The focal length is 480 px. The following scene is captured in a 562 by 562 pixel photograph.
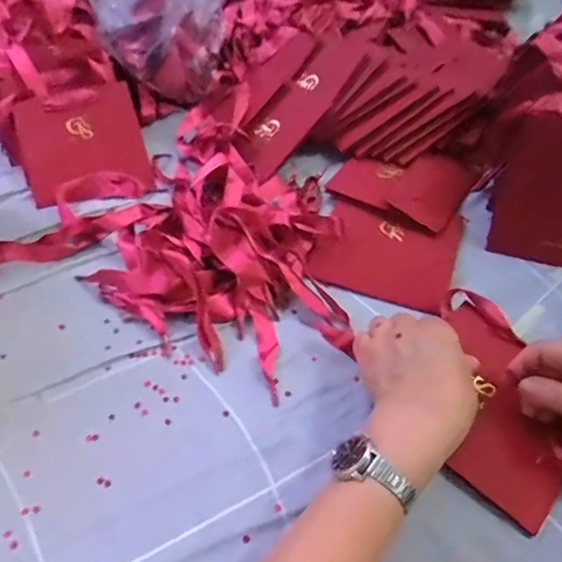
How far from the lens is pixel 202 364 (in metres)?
0.432

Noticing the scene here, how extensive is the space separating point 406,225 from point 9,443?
0.424 meters

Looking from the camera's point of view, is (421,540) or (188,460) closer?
(421,540)

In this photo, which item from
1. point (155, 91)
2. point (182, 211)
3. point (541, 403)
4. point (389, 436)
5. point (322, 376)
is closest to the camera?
point (389, 436)

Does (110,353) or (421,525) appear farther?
(110,353)

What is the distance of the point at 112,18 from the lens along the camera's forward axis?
0.608 m

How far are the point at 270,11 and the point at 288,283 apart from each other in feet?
1.499

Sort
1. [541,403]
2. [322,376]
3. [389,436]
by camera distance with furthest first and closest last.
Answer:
[322,376] > [541,403] > [389,436]

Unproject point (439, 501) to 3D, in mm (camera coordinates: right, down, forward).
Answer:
(118, 164, 357)

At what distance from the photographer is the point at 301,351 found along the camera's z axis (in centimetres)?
43.6

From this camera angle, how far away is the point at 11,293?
0.482m

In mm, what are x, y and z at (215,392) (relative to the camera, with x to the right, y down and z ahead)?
(-56, 96, 415)

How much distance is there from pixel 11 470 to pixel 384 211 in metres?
0.421

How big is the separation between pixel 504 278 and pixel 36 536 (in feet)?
1.570

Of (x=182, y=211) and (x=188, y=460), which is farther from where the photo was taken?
(x=182, y=211)

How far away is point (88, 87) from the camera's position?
2.025 ft

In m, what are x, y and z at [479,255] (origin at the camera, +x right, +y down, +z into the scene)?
(0.212, -0.027, 0.514)

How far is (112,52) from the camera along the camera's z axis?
0.631 metres

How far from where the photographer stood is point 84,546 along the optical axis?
1.126 feet

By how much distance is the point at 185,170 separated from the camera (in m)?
0.594

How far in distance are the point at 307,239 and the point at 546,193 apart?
0.359m

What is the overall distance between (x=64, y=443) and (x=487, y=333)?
37.7cm

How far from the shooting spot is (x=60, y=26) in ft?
2.065
